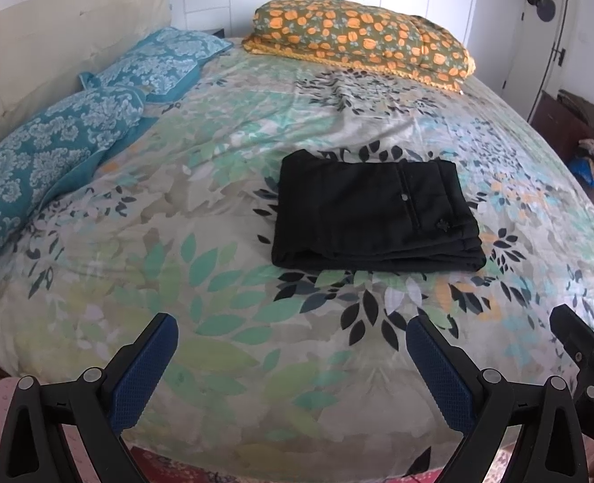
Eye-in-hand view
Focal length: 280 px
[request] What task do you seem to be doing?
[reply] Folding a black garment
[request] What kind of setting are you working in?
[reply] A bedroom
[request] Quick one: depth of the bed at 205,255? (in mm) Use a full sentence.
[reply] The bed at 205,255 sits 371 mm from the camera.
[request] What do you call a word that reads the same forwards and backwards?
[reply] A word that reads the same in both directions is called a palindrome.
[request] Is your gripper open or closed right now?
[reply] Open
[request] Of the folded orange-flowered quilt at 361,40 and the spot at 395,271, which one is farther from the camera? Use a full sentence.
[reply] From the camera's viewpoint, the farther of the spot at 395,271 and the folded orange-flowered quilt at 361,40 is the folded orange-flowered quilt at 361,40.
